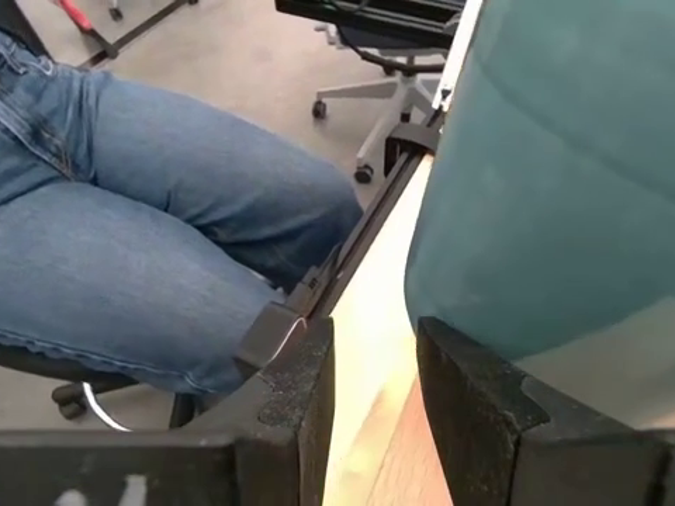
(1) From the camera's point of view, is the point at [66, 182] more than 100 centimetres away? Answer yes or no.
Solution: no
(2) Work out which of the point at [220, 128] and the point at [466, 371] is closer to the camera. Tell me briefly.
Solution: The point at [466, 371] is closer.
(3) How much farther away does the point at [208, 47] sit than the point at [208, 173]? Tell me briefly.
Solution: By about 140 centimetres.
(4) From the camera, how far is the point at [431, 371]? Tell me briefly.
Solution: It's about 9 centimetres away.
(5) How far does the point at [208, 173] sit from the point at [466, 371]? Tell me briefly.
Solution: Around 56 centimetres.
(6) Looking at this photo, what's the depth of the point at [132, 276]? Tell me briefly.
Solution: Roughly 48 centimetres.
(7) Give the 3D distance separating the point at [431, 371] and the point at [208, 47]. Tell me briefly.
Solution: That's roughly 219 centimetres.
